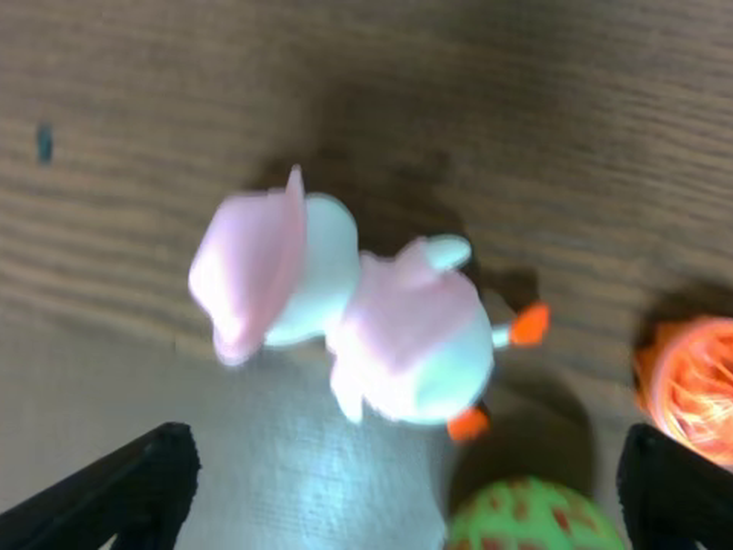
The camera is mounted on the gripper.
Question: Which half of the frame is the worse place to drop a tool that must not touch the green ball, right or left?
Answer: right

Question: If sunlight bounced off a mirror at the orange toy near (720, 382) and landed on the green ball, which way in the frame would the reflected light travel, right or left?
Answer: left

Question: Is the orange toy neither right of the centre nor in the exact middle of the photo?
Answer: no

Question: If a printer prints this photo starting from its bottom edge, which of the green ball or the orange toy gets printed first?
Answer: the green ball

Question: After mirroring the image top-to-bottom, which would appear higher, the green ball or the orange toy?
Answer: the green ball

